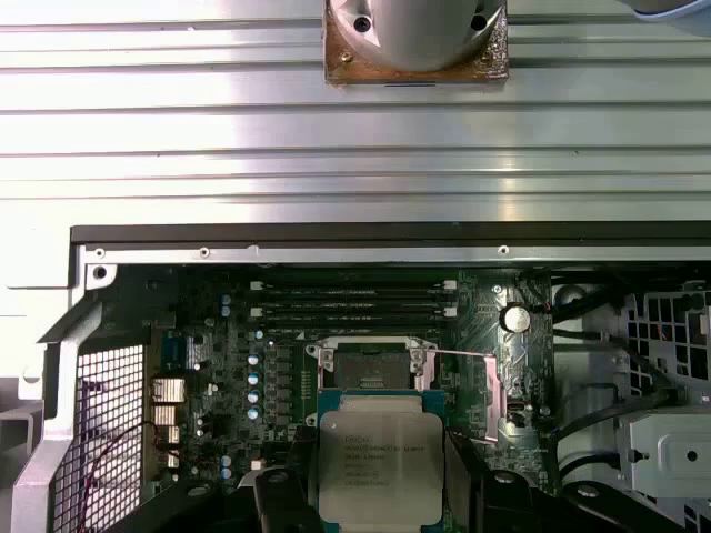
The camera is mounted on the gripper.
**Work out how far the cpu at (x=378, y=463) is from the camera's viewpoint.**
~144 millimetres

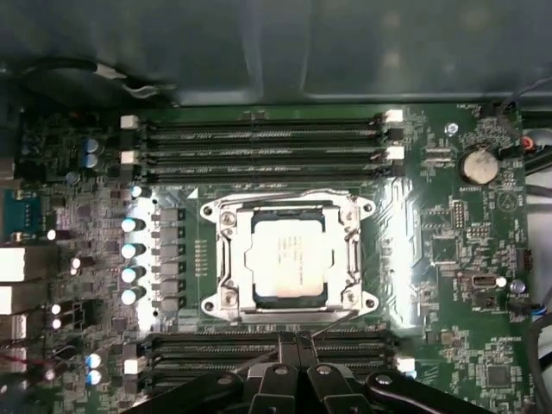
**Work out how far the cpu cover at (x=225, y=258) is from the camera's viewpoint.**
~197 millimetres

